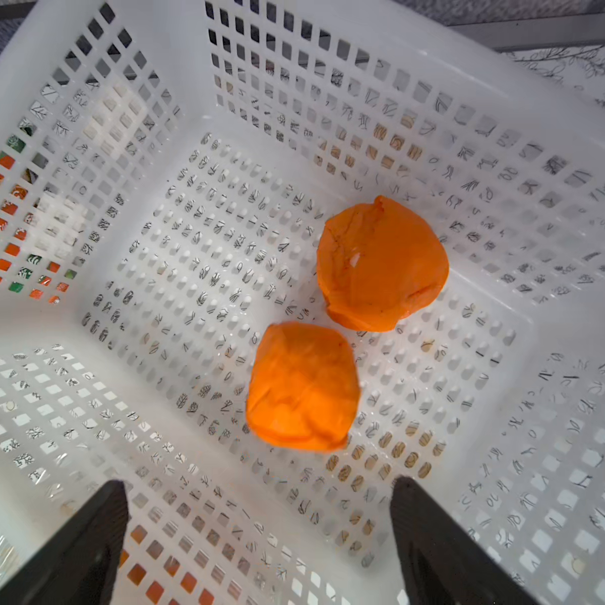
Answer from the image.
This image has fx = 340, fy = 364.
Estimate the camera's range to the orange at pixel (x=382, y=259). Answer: ~18.0 cm
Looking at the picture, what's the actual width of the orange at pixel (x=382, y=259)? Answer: ~6.6 cm
